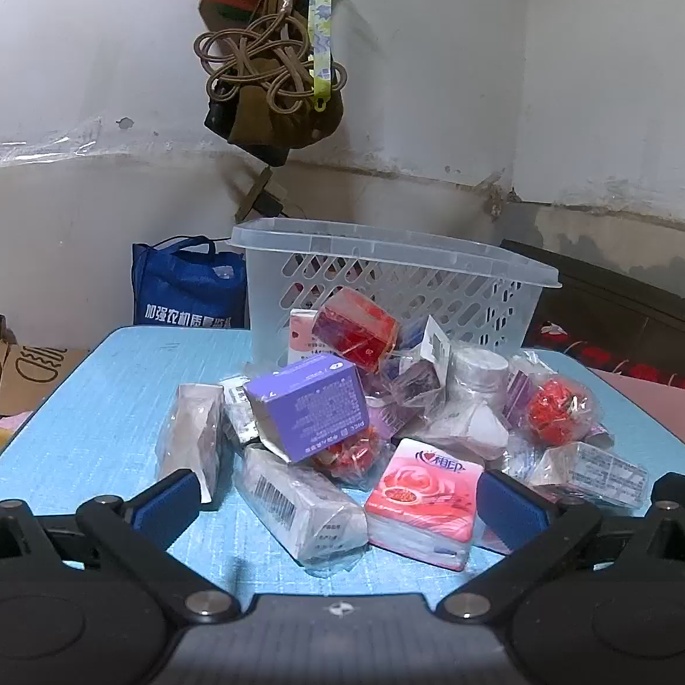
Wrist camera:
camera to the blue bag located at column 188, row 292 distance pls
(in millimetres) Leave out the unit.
874
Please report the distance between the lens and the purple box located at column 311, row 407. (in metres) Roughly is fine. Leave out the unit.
0.23
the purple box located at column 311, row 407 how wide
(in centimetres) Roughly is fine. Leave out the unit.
6
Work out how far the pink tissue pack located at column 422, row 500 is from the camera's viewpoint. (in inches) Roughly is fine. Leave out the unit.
8
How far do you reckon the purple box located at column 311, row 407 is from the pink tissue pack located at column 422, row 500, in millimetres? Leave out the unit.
75
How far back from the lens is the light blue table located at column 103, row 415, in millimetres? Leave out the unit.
297
